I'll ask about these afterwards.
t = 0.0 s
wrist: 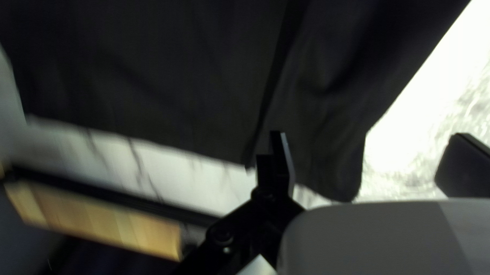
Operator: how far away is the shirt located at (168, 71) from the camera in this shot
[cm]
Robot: 24 cm
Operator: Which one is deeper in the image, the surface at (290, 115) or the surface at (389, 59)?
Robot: The surface at (290, 115)
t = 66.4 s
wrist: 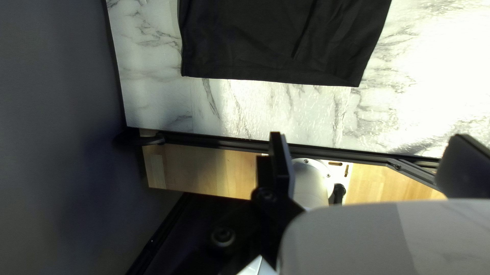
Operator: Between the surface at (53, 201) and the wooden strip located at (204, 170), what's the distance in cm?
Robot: 29 cm
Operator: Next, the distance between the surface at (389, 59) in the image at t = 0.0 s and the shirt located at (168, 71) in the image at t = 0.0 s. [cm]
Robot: 17 cm
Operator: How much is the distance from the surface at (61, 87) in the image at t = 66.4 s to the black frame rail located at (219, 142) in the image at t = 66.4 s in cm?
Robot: 30 cm
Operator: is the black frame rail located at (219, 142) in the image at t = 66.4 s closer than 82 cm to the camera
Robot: Yes
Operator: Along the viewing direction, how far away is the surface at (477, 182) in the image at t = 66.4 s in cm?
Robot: 12 cm
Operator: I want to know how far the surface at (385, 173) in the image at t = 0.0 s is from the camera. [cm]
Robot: 27 cm
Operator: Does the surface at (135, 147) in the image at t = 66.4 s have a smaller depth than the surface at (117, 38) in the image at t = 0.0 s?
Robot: No
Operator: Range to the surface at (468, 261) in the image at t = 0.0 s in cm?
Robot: 6 cm
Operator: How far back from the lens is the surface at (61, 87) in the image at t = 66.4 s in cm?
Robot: 46 cm
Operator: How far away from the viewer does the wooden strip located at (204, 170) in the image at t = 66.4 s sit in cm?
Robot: 65 cm
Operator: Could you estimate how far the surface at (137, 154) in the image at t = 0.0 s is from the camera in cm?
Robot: 31 cm
